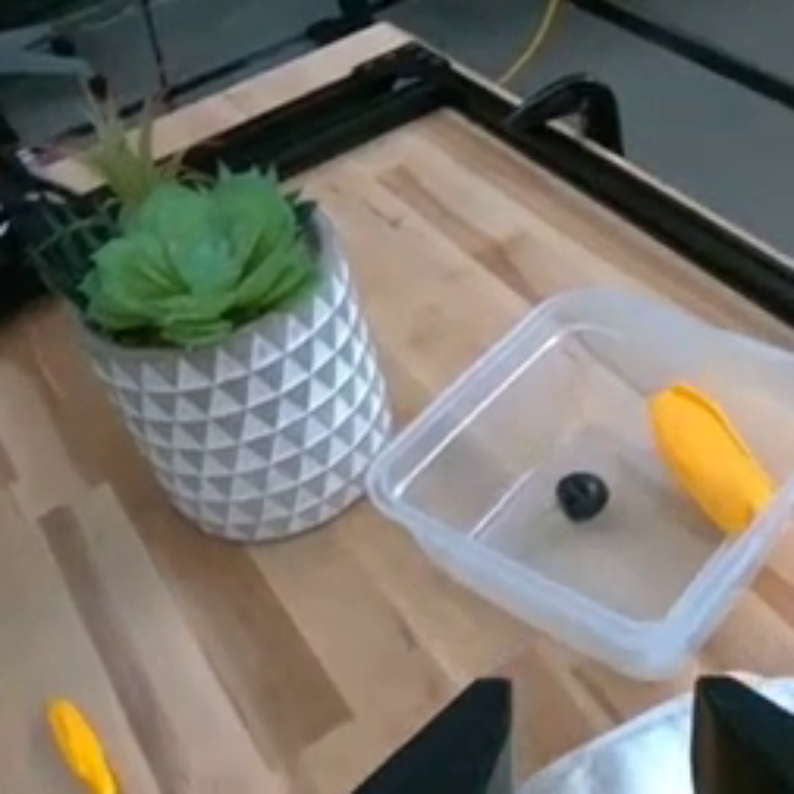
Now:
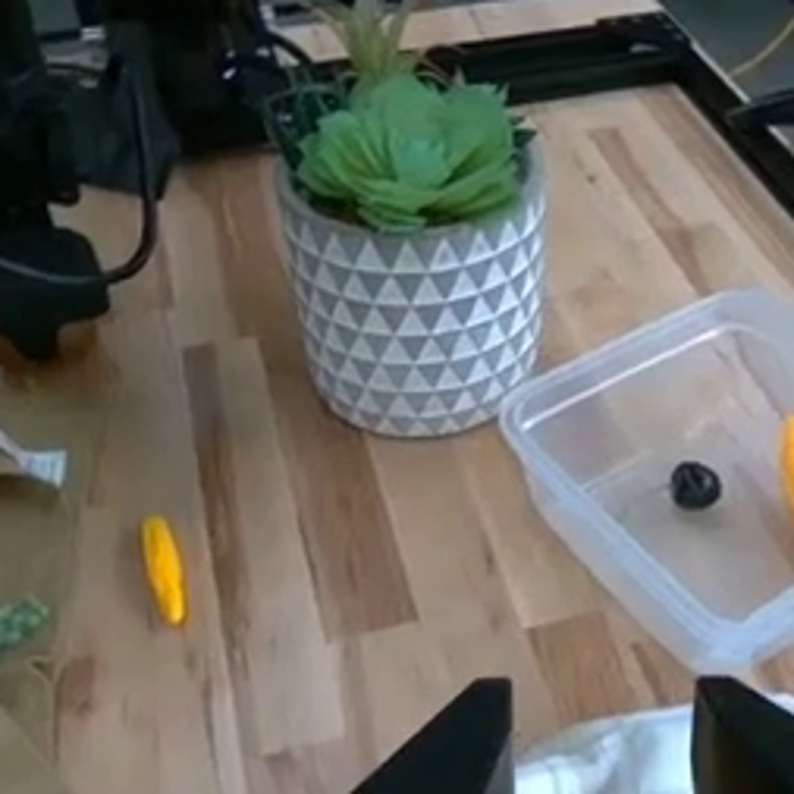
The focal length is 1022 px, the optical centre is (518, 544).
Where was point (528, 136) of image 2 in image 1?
[310, 207]
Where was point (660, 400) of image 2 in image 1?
[526, 417]
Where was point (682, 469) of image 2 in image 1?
[565, 483]
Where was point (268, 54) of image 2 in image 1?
[37, 198]
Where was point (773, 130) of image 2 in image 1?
[554, 124]
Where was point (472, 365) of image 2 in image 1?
[328, 446]
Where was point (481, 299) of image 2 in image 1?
[315, 380]
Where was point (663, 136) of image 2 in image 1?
[450, 161]
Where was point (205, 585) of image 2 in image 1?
[129, 751]
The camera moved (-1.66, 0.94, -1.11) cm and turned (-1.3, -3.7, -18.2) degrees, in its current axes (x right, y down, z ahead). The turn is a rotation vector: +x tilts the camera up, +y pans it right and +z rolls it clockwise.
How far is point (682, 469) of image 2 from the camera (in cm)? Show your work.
In image 1: (565, 483)
Lens distortion: small
With the camera's turn undone = (565, 483) rotated by (1.3, 3.7, 18.2) degrees = (651, 488)
Parallax in x = 651 - 682 = -31 px
Pixels from centre = 651 - 518 = 133 px
Depth = (focal length * move right - pixels from centre * move ahead) / parallax = (1022 * (-1.66) - 133 * (-1.11)) / (-31) = (-1696.52 - (-147.63)) / (-31) = -1548.89 / (-31) = 50.0 cm
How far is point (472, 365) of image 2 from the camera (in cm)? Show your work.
In image 1: (328, 446)
Lens distortion: small
With the camera's turn undone = (328, 446) rotated by (1.3, 3.7, 18.2) degrees = (437, 380)
Parallax in x = 437 - 472 = -35 px
Pixels from centre = 437 - 518 = -81 px
Depth = (focal length * move right - pixels from centre * move ahead) / parallax = (1022 * (-1.66) - (-81) * (-1.11)) / (-35) = (-1696.52 - 89.91) / (-35) = -1786.43 / (-35) = 51.0 cm
